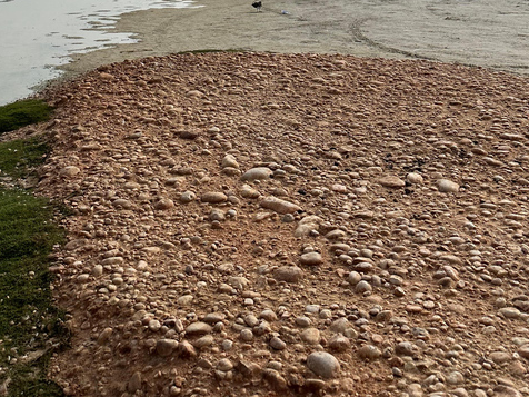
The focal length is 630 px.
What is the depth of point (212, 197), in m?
6.918
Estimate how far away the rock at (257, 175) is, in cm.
740.2
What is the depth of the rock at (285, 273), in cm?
543.0
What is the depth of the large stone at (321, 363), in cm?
431.2
